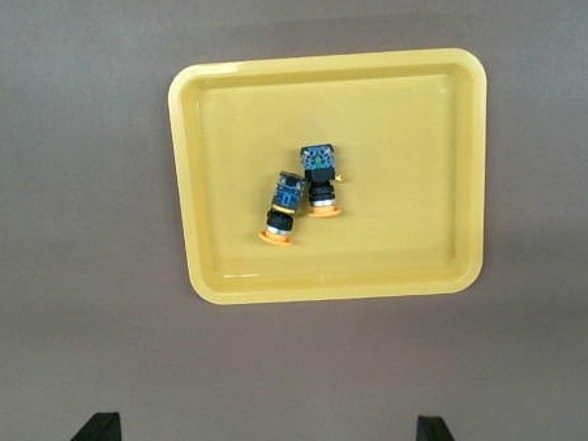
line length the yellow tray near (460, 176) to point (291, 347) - 287 millimeters
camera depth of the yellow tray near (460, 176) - 564 millimeters
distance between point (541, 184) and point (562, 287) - 129 millimeters
